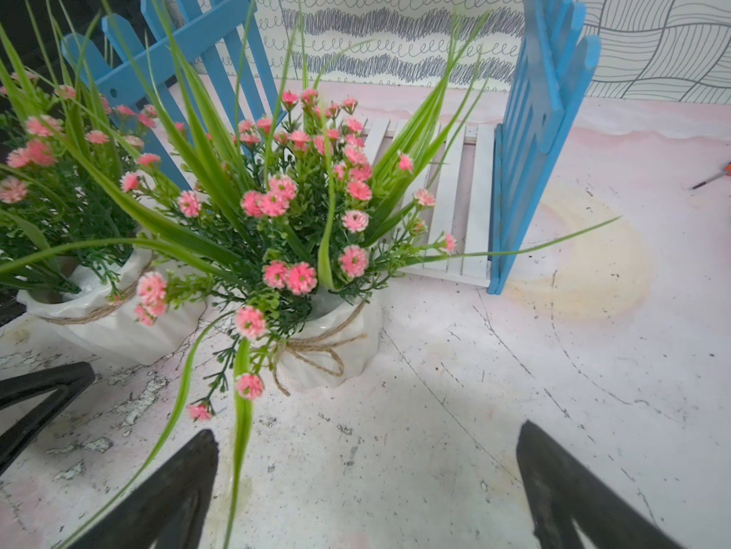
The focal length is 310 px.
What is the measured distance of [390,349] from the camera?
241 millimetres

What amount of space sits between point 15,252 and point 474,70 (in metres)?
0.531

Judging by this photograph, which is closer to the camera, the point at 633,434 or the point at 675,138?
the point at 633,434

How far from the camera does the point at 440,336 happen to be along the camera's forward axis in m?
0.244

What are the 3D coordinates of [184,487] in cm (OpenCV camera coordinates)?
(-4.8, 5.2, 8.1)

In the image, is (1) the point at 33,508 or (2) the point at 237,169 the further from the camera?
(1) the point at 33,508

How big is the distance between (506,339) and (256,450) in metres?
0.196

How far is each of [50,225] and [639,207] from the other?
0.456 metres

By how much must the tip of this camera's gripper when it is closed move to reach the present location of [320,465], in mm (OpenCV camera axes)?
(-29, 66, 105)

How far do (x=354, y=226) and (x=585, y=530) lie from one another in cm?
10.4

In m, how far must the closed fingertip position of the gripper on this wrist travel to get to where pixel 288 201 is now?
0.087

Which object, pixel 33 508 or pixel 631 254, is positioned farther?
pixel 631 254

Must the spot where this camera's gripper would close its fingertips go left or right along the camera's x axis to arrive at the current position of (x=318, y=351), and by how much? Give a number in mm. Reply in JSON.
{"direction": "left", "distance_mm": 27}

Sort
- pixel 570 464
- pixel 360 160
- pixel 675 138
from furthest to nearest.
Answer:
pixel 675 138
pixel 360 160
pixel 570 464

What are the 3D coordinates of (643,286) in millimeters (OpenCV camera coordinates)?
(227, 9, 253)

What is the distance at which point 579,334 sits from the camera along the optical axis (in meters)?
0.235

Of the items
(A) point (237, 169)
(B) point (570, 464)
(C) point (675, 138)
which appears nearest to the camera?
(B) point (570, 464)

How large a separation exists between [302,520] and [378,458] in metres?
0.055

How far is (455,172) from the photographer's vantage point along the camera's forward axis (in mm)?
327

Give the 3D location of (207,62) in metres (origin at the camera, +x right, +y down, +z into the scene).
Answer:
(-0.150, -0.187, 0.286)

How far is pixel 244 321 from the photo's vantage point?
0.324ft

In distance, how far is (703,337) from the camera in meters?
0.226

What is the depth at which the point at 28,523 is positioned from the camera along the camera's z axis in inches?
7.71

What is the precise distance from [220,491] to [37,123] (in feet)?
0.677

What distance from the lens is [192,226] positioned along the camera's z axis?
0.138 meters

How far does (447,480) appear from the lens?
7.51 inches

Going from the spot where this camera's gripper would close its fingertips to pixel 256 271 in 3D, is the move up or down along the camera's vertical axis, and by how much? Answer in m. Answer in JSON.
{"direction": "up", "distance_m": 0.051}
